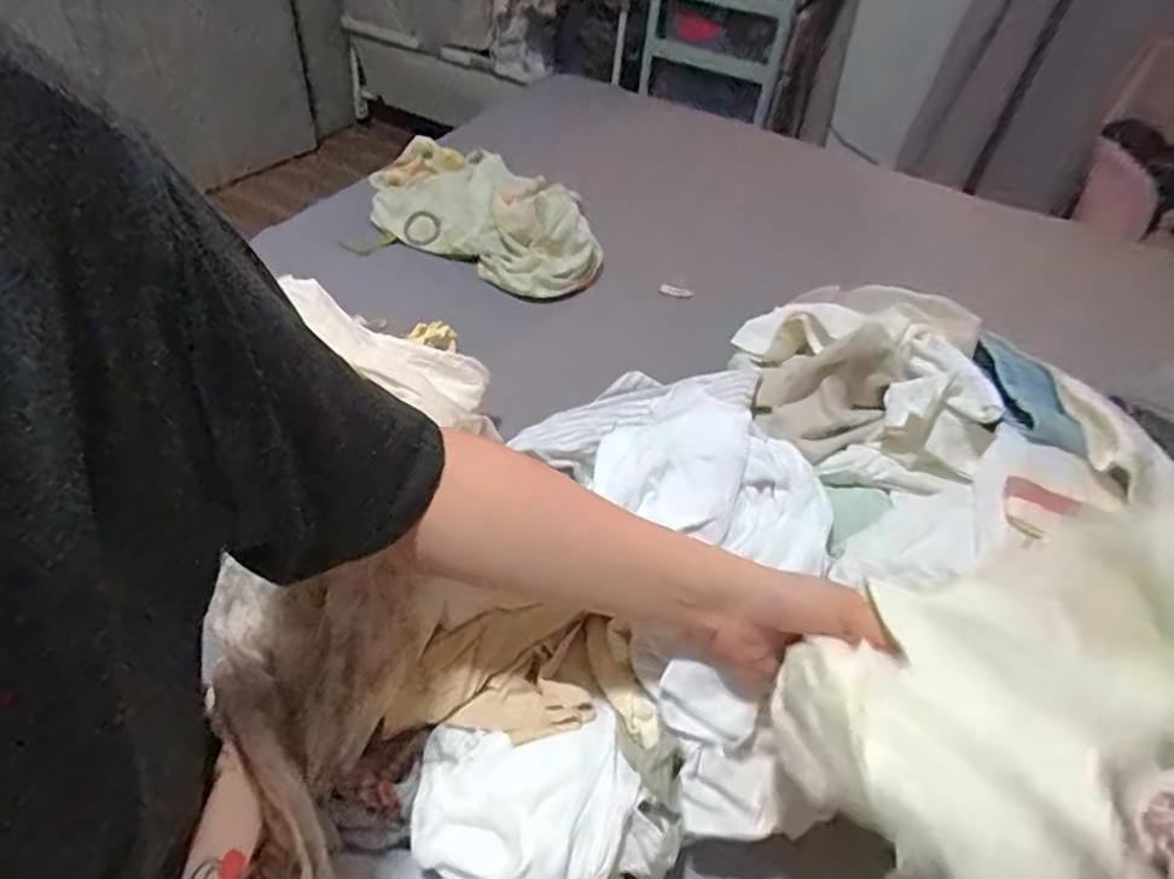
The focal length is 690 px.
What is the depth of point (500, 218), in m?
0.99
